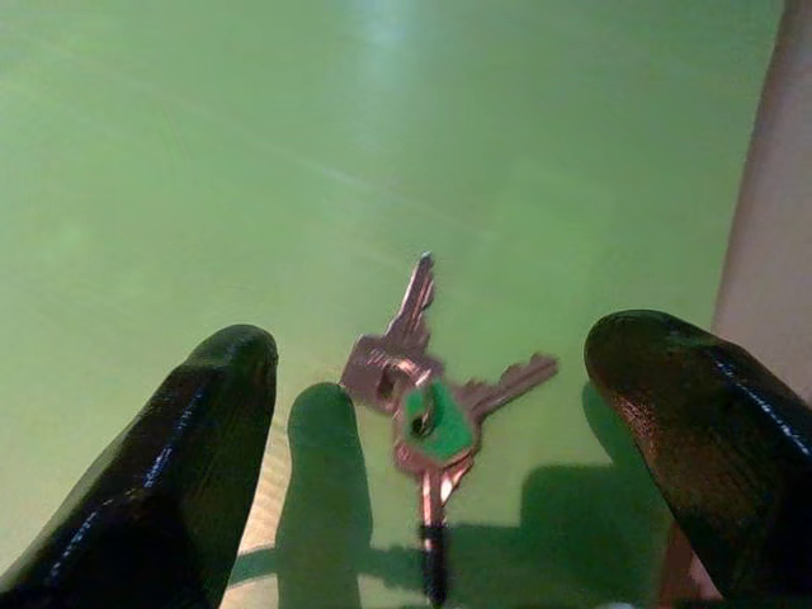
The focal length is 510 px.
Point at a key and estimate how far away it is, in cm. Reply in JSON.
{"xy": [390, 364], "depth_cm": 12.9}
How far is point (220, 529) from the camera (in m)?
0.072
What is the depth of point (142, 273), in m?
0.138
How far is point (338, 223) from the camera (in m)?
0.149
